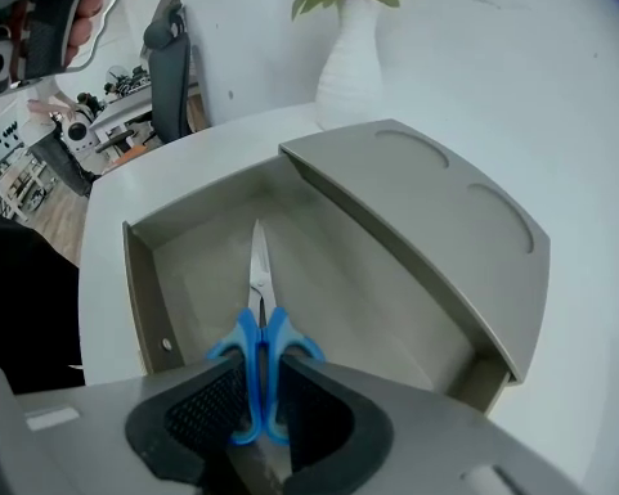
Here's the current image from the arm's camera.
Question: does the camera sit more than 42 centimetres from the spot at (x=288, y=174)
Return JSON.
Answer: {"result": false}

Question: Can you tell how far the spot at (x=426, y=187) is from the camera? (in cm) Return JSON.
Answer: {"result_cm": 15.5}

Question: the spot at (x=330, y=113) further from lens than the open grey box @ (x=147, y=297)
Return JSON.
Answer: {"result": true}

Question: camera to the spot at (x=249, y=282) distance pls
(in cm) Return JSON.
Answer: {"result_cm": 13.8}

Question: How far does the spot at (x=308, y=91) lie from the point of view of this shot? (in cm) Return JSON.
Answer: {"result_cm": 49.0}

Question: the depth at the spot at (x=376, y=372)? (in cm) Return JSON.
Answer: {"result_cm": 11.1}

